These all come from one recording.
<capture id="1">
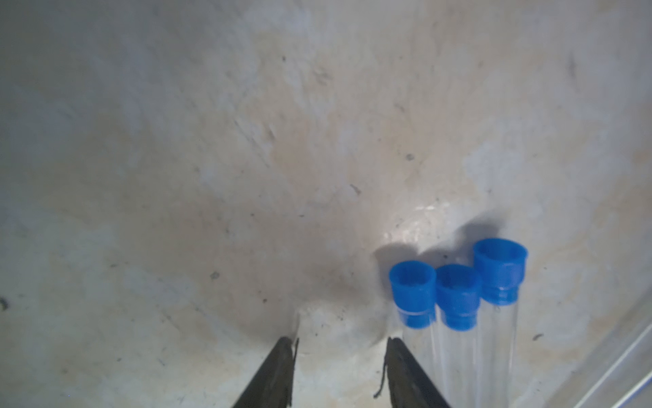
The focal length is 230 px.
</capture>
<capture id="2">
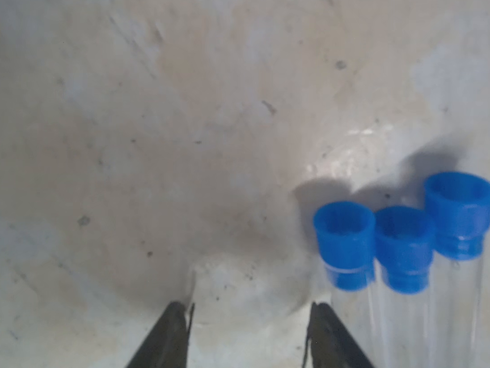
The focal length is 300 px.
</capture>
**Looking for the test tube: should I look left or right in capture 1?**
right

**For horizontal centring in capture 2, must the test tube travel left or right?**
left

